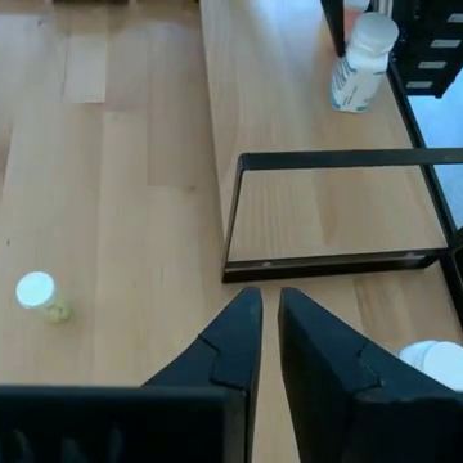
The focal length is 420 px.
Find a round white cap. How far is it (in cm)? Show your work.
Position in the image: (36, 284)
Edge pixels: (16, 290), (54, 290)
Size in pixels = 54 - 16 = 38 px
Actual size: about 2.9 cm
Depth = focal length * actual size / size in pixels = 420 * 2.9 / 38 = 32.1 cm
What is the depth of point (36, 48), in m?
0.495
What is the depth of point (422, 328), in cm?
38.1
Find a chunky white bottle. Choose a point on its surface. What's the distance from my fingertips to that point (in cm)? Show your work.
Where the fingertips would meet: pixel (270, 307), depth: about 11.0 cm
Chunky white bottle: pixel (359, 71), depth: about 38.5 cm
Forward = object depth - fingertip depth = 38.5 - 11.0 = 27.5 cm
Right of the fingertips: about 10.8 cm
Down from the fingertips: about -17.1 cm
Distance = sqrt(forward^2 + right^2 + down^2) = sqrt(27.5^2 + 10.8^2 + (-17.1)^2) = 34.1 cm
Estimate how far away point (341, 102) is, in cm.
42.2
